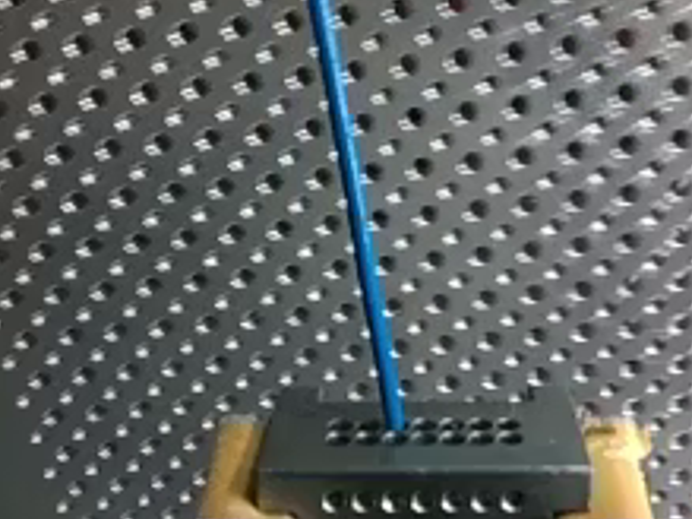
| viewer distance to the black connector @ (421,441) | 11.8 centimeters |
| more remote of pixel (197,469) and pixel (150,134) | Pixel (197,469) |
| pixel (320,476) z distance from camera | 11.3 centimeters |
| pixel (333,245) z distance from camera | 39.1 centimeters |
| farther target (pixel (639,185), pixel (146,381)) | Pixel (146,381) |
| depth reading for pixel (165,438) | 43.8 centimeters |
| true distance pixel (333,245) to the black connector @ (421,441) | 27.5 centimeters |
